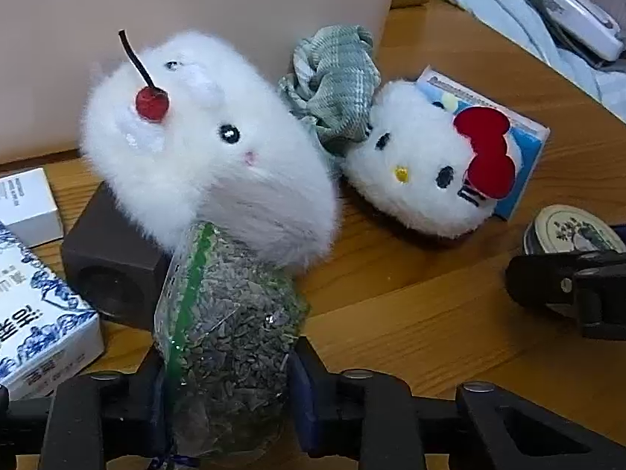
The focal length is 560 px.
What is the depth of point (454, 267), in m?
0.217
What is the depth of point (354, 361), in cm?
18.1
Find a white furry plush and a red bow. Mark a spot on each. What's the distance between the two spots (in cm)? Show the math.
White furry plush: pixel (410, 167), depth: about 20.1 cm
Red bow: pixel (493, 174), depth: about 18.9 cm
Offset across the image: about 2.9 cm
Depth offset = 20.1 - 18.9 = 1.2 cm
Distance = sqrt(offset across the image^2 + depth offset^2) = sqrt(2.9^2 + 1.2^2) = 3.1 cm
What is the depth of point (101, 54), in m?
0.217
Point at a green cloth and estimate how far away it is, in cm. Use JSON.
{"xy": [332, 86], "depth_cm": 21.1}
